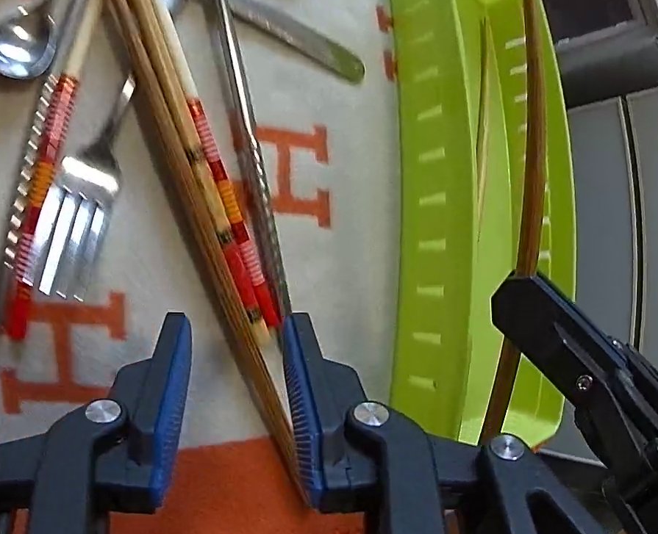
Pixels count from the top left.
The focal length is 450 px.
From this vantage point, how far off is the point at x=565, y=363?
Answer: The camera is 11.7 cm from the point at x=565, y=363.
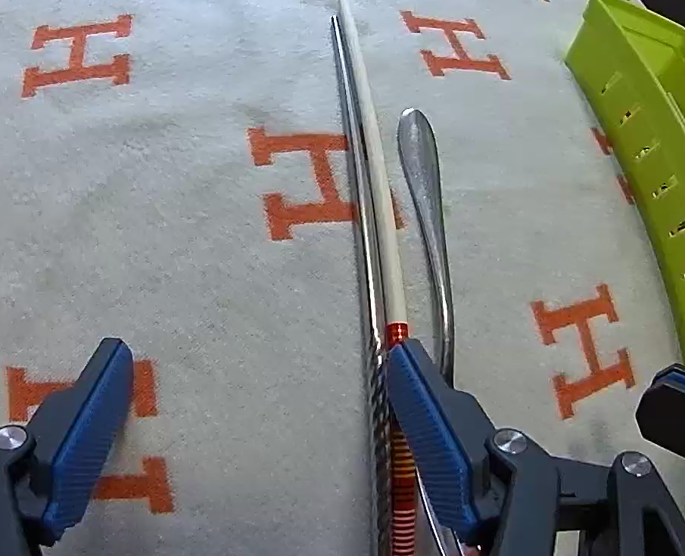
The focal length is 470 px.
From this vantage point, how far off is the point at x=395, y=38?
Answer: The camera is 19.3 cm from the point at x=395, y=38.
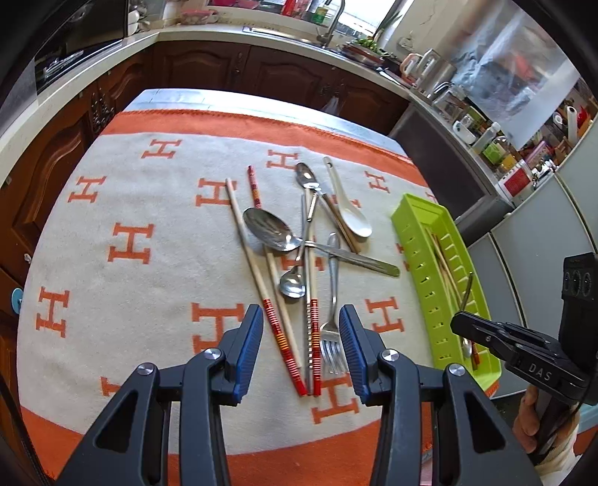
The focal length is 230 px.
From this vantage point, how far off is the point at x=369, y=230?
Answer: The camera is 28.7 cm from the point at x=369, y=230.
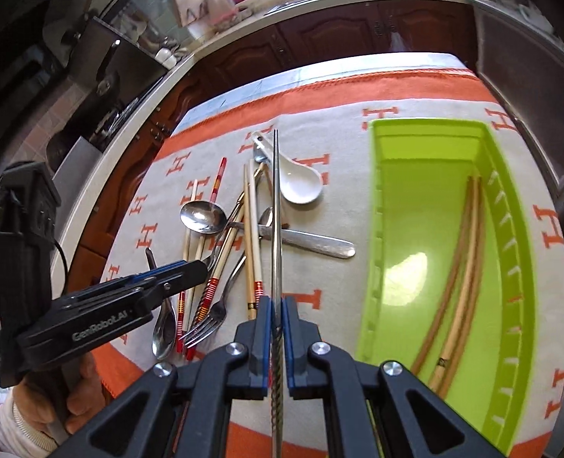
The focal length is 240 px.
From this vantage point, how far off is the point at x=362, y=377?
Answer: The camera is 6.5 cm from the point at x=362, y=377.
